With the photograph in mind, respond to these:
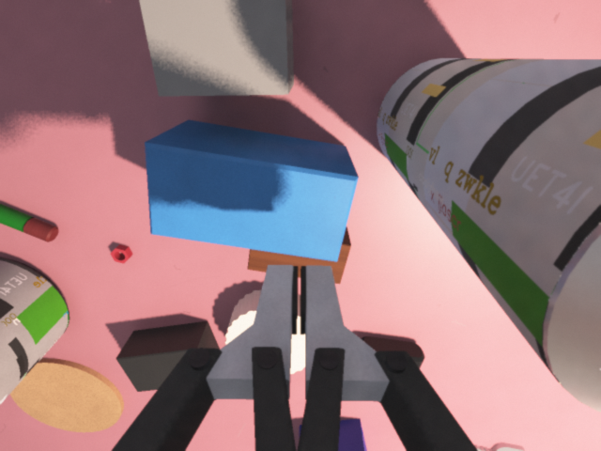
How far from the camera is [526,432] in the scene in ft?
0.884

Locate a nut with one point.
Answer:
(118, 256)

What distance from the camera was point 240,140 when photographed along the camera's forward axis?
13.9cm

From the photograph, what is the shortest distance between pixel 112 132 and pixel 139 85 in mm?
29

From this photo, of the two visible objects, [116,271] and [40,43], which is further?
[116,271]

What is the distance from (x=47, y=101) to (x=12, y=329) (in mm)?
122

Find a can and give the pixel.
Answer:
(514, 191)

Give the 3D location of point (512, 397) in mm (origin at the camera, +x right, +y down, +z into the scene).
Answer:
(164, 133, 249)

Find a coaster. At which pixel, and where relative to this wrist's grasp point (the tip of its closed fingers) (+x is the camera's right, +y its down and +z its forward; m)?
(69, 396), offset (-0.183, 0.120, 0.155)

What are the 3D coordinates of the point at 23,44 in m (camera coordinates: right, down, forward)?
(-0.125, -0.081, 0.145)

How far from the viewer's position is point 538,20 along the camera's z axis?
0.448 ft

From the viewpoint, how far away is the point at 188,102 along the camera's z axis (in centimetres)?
15.5

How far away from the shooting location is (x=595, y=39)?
0.457 ft

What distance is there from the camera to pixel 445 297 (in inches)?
8.10

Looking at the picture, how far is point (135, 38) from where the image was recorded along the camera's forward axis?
143mm

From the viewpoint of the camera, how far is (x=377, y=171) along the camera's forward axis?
16.9cm

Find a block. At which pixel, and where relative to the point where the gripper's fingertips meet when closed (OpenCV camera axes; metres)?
(250, 189), offset (-0.019, -0.030, 0.021)

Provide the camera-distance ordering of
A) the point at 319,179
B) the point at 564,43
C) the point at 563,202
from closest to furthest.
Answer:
the point at 563,202 → the point at 319,179 → the point at 564,43

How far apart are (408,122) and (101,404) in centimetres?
30.5

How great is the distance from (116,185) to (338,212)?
12.7cm

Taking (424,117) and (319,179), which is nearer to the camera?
(424,117)
